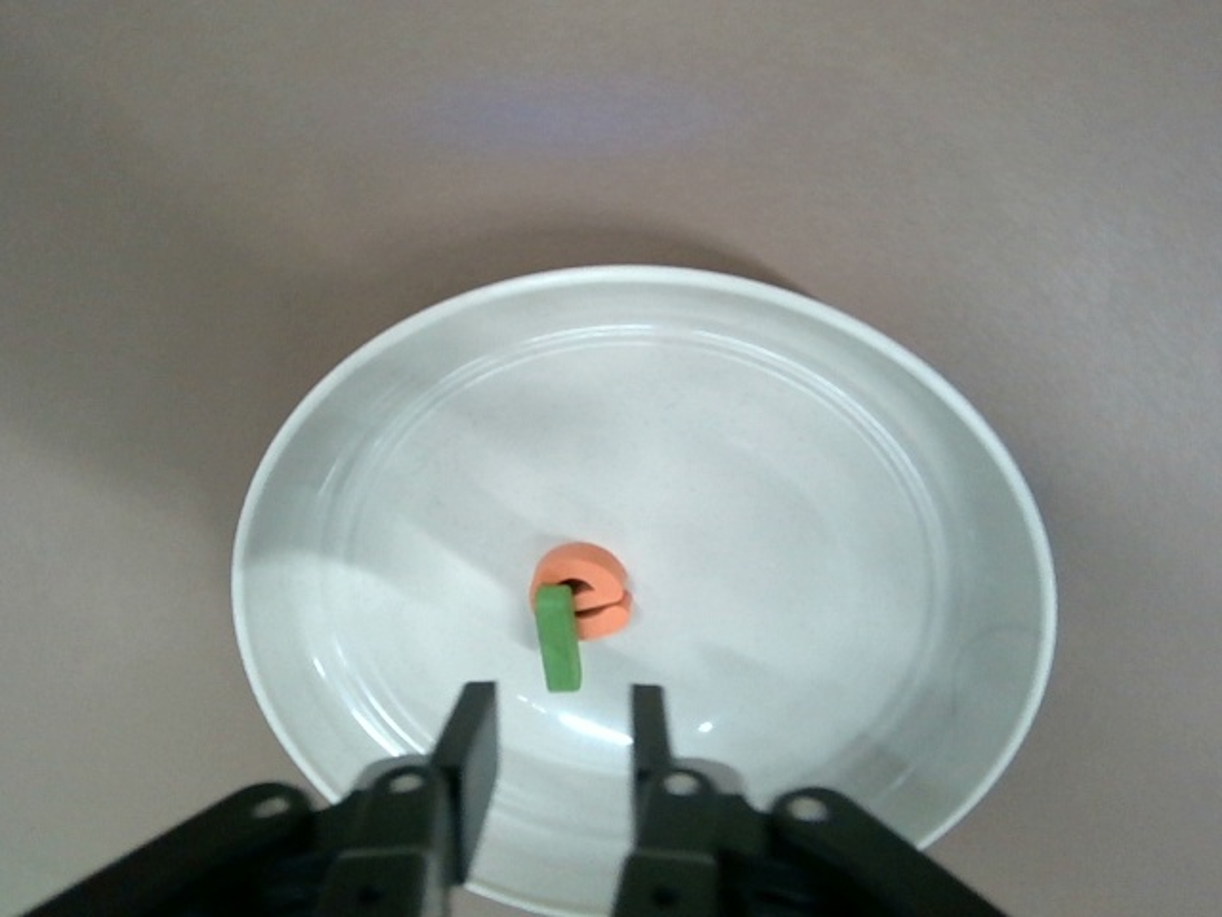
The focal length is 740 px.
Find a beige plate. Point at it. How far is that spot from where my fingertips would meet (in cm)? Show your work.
Where the fingertips would meet: at (567, 730), depth ≈ 16.4 cm
Beige plate: at (917, 499), depth ≈ 17.2 cm
Ahead = object depth − fingertip depth = 17.2 − 16.4 = 0.8 cm
Right of the fingertips ≈ 8.1 cm
Down from the fingertips ≈ -5.1 cm
Distance = √(ahead² + right² + down²) = √(0.8² + 8.1² + (-5.1)²) = 9.6 cm
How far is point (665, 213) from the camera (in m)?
0.158
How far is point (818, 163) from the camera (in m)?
0.152
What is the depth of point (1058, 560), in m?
0.188
